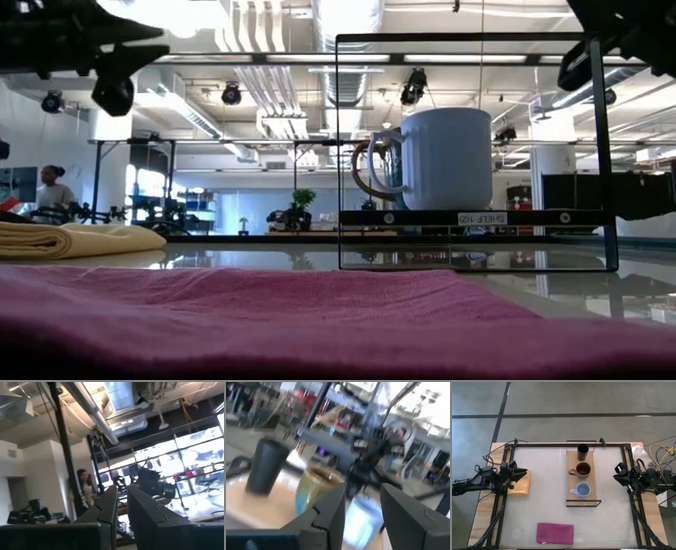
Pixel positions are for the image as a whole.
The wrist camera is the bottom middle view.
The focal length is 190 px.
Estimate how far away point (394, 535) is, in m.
0.083
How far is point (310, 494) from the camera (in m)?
0.409
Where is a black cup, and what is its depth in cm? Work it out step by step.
Position in the image: (266, 465)
Edge pixels: (253, 493), (276, 441)
Span in the image = √((276 - 253)² + (493 - 441)²) = 57 px
Physical span ≈ 14.2 cm
Depth = focal length × physical span / span in the image = 190 × 14.2 / 57 = 47.3 cm
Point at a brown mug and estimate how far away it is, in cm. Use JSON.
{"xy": [314, 488], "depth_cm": 40.5}
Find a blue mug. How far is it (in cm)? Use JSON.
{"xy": [361, 520], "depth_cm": 39.8}
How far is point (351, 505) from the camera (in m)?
0.423
